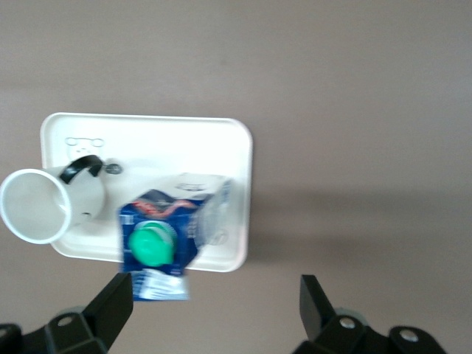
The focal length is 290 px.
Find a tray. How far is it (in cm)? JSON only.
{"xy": [141, 149], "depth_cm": 41.2}
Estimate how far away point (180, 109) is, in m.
0.396
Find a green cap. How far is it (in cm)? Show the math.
Position in the image: (153, 241)
Opposite edges: (129, 241), (174, 246)
Span in pixels = √((174 - 129)² + (246 - 241)²) = 45 px
Physical span ≈ 3.6 cm
Depth = focal length × physical span / span in pixels = 290 × 3.6 / 45 = 23.2 cm
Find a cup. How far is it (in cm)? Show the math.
Position in the image: (45, 202)
Opposite edges: (47, 168), (61, 235)
Span in pixels = √((61 - 47)² + (235 - 168)²) = 68 px
Physical span ≈ 8.8 cm
Depth = focal length × physical span / span in pixels = 290 × 8.8 / 68 = 37.5 cm
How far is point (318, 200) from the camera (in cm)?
39.4
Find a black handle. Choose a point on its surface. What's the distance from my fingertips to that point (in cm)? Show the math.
Where the fingertips would meet: at (219, 282), depth ≈ 16.4 cm
Black handle: at (91, 161), depth ≈ 36.9 cm
Forward = object depth - fingertip depth = 36.9 - 16.4 = 20.5 cm
Right of the fingertips ≈ -18.0 cm
Down from the fingertips ≈ -8.1 cm
Straight-line distance = √(forward² + right² + down²) = √(20.5² + (-18.0)² + (-8.1)²) = 28.5 cm
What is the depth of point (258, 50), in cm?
37.2
